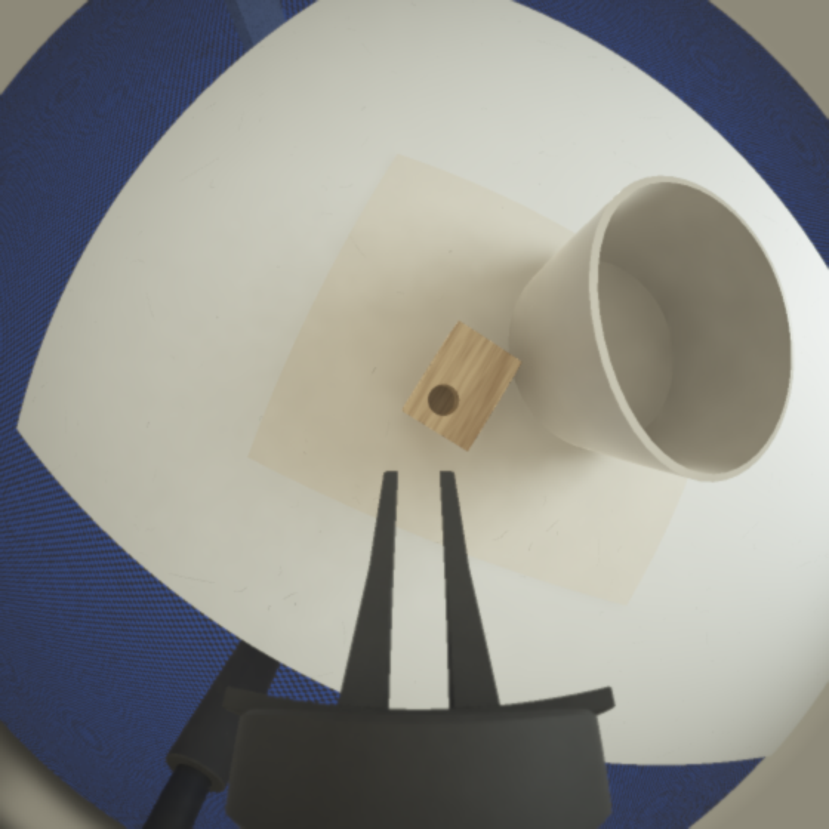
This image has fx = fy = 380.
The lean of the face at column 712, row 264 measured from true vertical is 1 degree.
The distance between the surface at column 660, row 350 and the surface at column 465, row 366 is 20 centimetres.
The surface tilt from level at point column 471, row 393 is 0 degrees.
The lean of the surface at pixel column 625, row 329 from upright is 90 degrees.
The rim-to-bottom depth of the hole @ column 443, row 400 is 2 centimetres.
